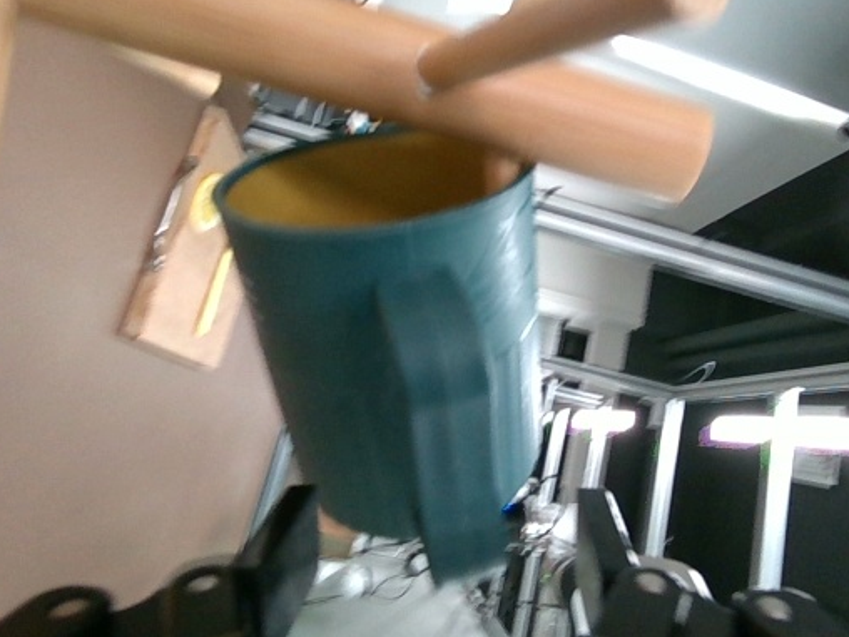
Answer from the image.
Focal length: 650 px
To land the fingertips on the cup seen at (x=390, y=271), translate the gripper one centimetre left, six centimetres up and three centimetres back.
